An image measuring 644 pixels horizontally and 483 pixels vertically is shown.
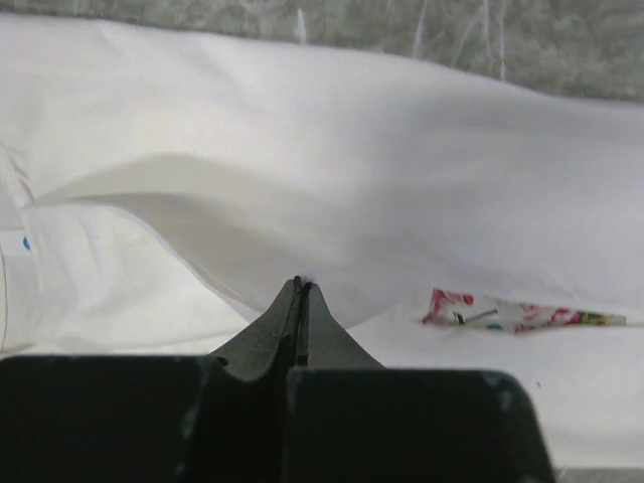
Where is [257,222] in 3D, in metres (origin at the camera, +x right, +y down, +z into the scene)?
(-0.037, -0.012, 0.229)

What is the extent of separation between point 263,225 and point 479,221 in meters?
0.128

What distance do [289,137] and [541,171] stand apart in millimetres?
148

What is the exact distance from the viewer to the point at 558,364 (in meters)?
0.263

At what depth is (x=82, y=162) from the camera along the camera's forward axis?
0.214m

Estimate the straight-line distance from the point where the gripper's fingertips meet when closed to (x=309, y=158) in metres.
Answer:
0.097

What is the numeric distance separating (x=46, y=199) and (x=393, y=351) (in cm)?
22.3

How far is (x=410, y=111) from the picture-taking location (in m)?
0.216

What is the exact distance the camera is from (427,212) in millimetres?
232

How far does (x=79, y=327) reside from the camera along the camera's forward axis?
0.771ft

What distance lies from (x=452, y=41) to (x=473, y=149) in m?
0.059

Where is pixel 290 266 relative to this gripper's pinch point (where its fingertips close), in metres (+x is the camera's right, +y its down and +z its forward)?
(-0.012, -0.005, 0.084)

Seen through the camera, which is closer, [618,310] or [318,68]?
[318,68]

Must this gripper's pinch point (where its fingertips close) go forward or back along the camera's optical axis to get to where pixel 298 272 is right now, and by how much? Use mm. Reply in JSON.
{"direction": "forward", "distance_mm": 84}

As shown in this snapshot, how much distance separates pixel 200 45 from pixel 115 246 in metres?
0.119

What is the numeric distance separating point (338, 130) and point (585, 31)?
5.66 inches

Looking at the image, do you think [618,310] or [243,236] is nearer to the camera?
[243,236]

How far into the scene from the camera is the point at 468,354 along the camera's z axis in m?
0.255

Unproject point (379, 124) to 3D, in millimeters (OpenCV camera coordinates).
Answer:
(33, -66, 218)

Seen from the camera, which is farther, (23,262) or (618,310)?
(618,310)

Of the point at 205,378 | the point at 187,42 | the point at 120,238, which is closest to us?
the point at 205,378

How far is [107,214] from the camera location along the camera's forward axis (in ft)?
0.716

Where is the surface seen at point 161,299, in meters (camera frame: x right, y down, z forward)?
(-0.094, 0.033, 0.233)

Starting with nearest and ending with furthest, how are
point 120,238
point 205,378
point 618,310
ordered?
point 205,378
point 120,238
point 618,310

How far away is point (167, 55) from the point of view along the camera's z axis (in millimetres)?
203

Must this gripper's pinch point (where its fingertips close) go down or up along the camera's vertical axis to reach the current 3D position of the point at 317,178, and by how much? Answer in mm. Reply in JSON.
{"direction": "up", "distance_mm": 55}

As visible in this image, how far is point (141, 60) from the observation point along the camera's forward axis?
20.3 centimetres
